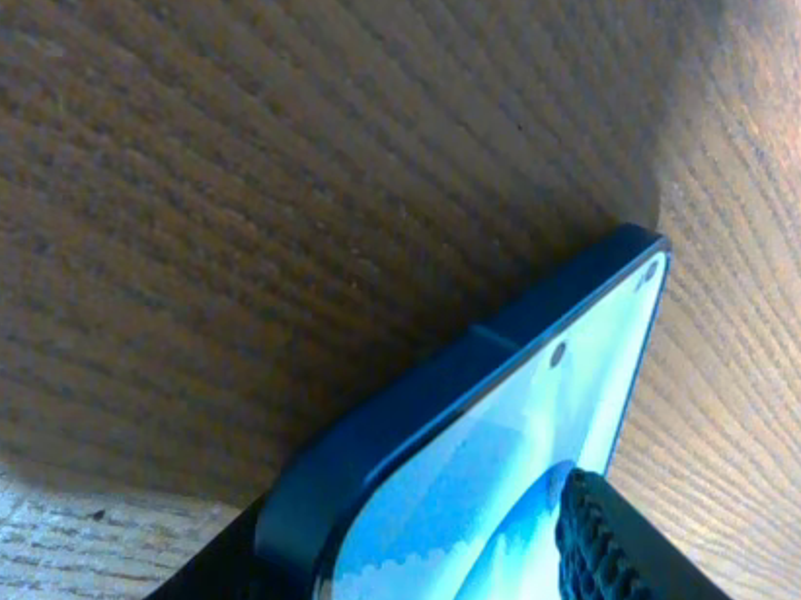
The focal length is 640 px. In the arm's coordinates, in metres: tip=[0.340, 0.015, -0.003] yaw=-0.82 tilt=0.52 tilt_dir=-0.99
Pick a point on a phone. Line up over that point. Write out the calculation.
Phone: at (408, 517)
Going straight down, the gripper lands at: (434, 506)
Offset right in the image ≈ -0.009 m
Offset up in the image ≈ 0.012 m
Image right, in the arm's axes = (cos(yaw), sin(yaw)) = (cos(-0.82), sin(-0.82)) = (0.682, -0.731)
Image up, in the arm's axes = (-sin(yaw), cos(yaw)) = (0.731, 0.682)
Move = offset right × image right + offset up × image up = -0.009 × (0.682, -0.731) + 0.012 × (0.731, 0.682) = (0.003, 0.015) m
New position = tip + move = (0.340, 0.015) + (0.003, 0.015) = (0.343, 0.030) m
Length of the move = √(0.003² + 0.015²) = 0.015 m
Already lined up (within 0.02 m)? 0.015 < 0.02, so yes
